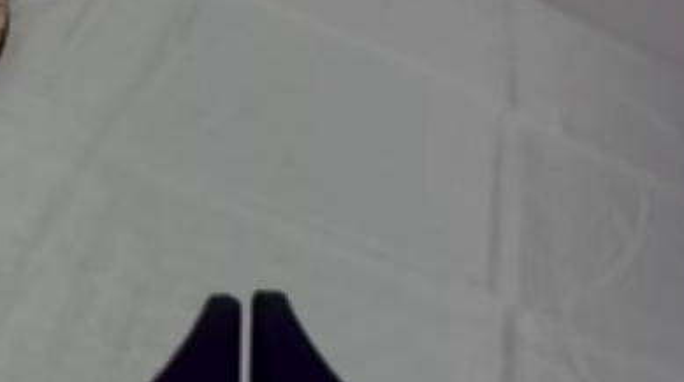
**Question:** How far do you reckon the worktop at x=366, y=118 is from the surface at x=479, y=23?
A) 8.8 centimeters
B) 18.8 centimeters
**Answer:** B

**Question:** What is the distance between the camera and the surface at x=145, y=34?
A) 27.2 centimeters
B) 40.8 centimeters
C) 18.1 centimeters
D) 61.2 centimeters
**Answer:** B

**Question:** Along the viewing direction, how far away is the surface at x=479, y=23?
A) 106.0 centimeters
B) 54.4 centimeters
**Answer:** B

